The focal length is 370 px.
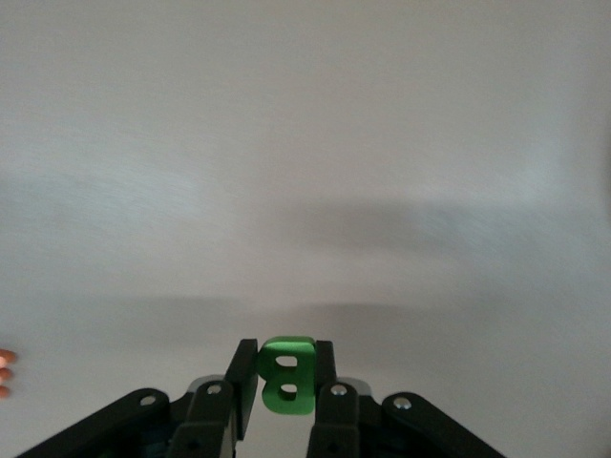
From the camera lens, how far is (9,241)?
0.226 m

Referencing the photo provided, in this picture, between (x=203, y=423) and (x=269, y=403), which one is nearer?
(x=203, y=423)

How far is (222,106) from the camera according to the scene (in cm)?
23.0

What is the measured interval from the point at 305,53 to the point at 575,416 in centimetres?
30.7

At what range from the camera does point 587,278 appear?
25.1 centimetres

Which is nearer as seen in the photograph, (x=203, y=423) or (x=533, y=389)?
(x=203, y=423)

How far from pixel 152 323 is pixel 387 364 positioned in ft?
0.509

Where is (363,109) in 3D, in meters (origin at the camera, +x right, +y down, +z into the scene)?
(0.035, -0.079, 0.236)

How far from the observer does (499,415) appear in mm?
253

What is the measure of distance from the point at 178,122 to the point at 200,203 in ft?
0.170

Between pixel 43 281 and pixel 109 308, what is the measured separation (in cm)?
4.4

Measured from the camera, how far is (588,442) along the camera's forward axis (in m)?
0.258

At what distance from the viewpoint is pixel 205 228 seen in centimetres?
23.3

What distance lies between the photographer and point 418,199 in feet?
0.791

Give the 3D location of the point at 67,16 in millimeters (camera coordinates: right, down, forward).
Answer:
(-146, -131, 222)

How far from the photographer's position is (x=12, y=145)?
0.224 metres

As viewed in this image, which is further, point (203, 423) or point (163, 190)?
point (163, 190)
